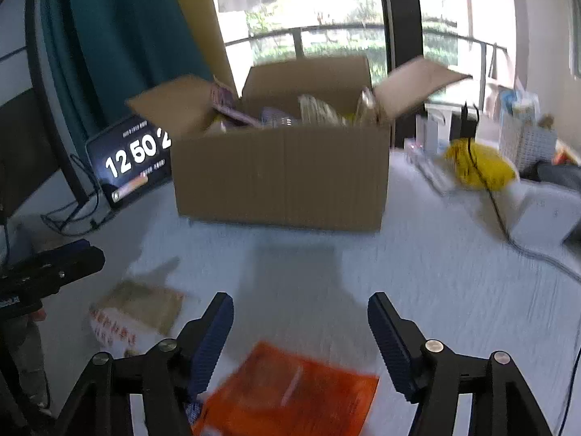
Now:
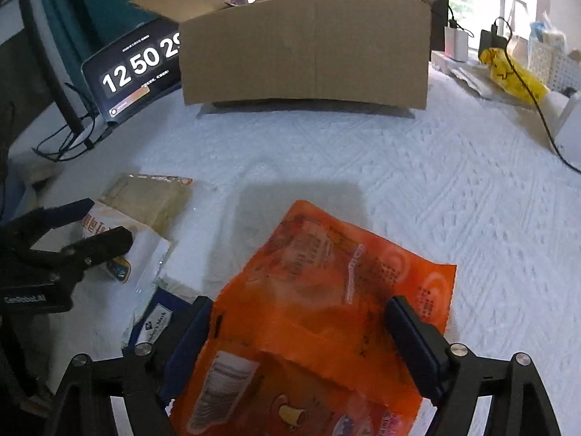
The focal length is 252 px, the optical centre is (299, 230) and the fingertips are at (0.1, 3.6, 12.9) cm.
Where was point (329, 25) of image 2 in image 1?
[296, 158]
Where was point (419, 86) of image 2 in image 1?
[374, 212]
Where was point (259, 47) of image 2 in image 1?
[238, 175]
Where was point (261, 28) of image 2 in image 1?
[239, 156]
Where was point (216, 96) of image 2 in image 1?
[203, 213]
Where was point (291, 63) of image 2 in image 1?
[265, 191]
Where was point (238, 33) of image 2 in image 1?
[220, 160]
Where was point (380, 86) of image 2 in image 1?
[340, 213]
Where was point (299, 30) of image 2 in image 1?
[271, 161]
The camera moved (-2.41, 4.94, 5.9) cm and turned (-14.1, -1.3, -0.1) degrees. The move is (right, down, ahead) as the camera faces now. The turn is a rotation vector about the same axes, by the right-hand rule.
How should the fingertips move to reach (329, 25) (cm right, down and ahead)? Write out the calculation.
Match in image 1: (296, 158)
Lens distortion: too large to triangulate
Depth by eye ≈ 16.7 cm
Right of the camera ≈ 2.6 cm
Down from the camera ≈ -18.3 cm
From the fingertips = (right, down, depth) - fingertips = (2.6, -18.3, 16.7) - (0.1, 3.6, 12.9) = (2.5, -21.9, 3.8) cm
Is that point where the fingertips would close? no
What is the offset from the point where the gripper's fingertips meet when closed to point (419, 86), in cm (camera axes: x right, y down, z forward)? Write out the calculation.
Match in image 1: (374, 212)
Lens distortion: too large to triangulate
Depth by eye ≈ 18.4 cm
Right of the camera ≈ 11.0 cm
Down from the camera ≈ -13.2 cm
From the fingertips = (right, down, depth) - fingertips = (11.0, -13.2, 18.4) - (0.1, 3.6, 12.9) = (10.9, -16.8, 5.5) cm
Is that point where the fingertips would close? no
